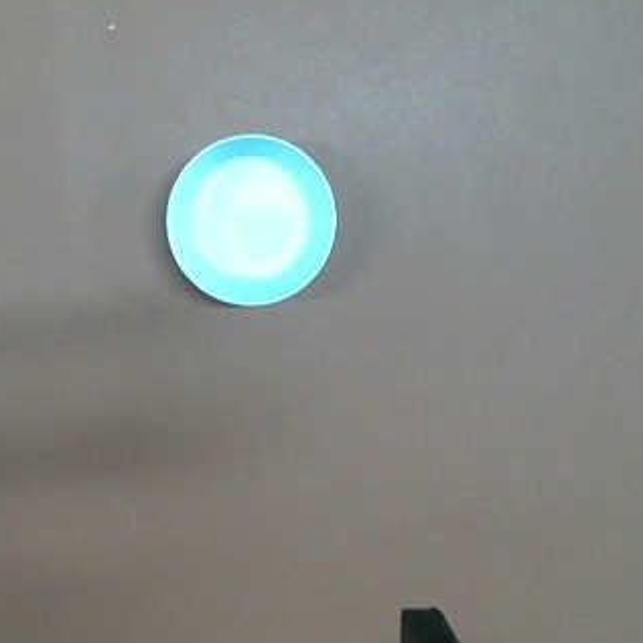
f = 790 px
**Question:** Not the length, the width: how wide is the light blue bowl @ [250, 203]? Answer in m.
**Answer:** 0.123 m

